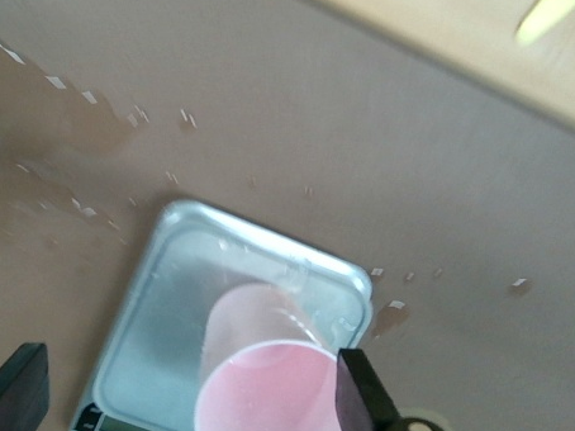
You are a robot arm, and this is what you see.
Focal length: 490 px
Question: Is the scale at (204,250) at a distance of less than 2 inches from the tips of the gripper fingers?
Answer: No

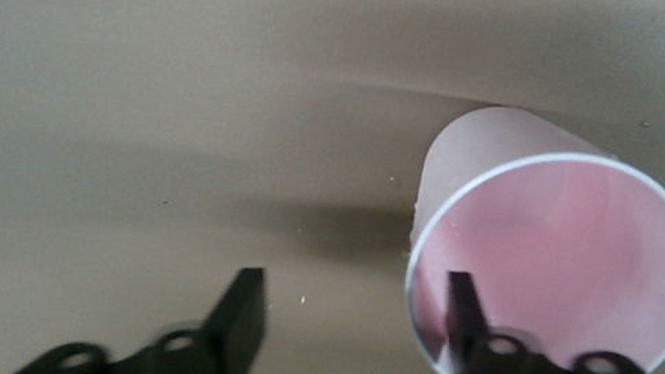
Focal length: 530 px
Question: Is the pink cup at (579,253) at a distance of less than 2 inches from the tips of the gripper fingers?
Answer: No

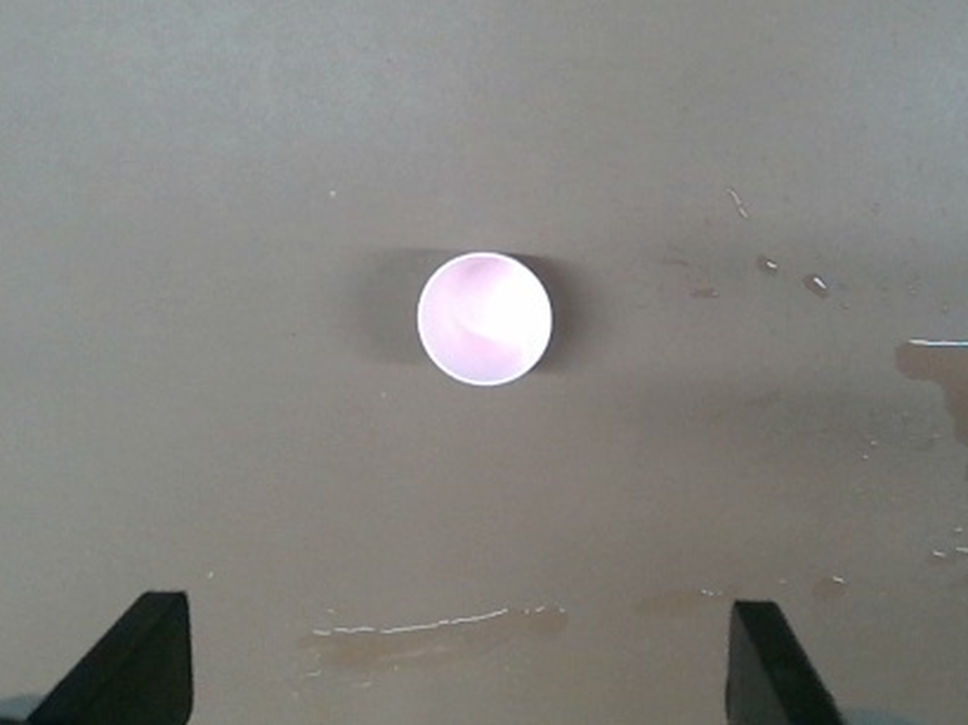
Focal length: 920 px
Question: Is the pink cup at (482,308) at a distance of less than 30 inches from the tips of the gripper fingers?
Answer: Yes

